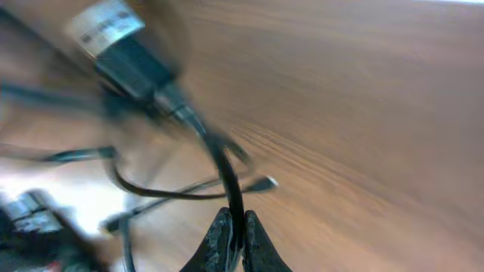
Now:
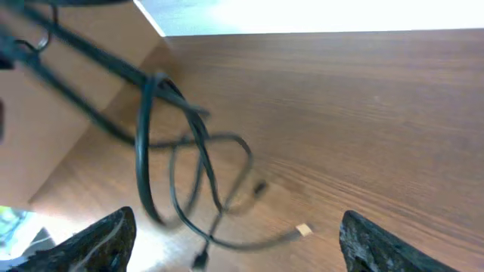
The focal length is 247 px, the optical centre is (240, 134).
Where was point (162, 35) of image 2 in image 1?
out of view
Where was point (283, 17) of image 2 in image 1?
out of view
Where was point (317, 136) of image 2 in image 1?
[295, 104]
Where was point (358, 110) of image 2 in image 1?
[341, 80]
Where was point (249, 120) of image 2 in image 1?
[225, 81]
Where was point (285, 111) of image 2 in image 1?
[265, 74]
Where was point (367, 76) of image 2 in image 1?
[355, 44]
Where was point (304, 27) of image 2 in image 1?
out of view
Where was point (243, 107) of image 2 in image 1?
[221, 66]
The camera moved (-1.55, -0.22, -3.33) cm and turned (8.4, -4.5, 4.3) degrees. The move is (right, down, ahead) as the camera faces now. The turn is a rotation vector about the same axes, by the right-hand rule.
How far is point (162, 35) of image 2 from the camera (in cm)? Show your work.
Same point in image 1: out of view, so can't triangulate
Estimated depth ≈ 106.9 cm
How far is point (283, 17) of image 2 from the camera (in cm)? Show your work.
Same point in image 1: out of view, so can't triangulate
Estimated depth ≈ 67.9 cm
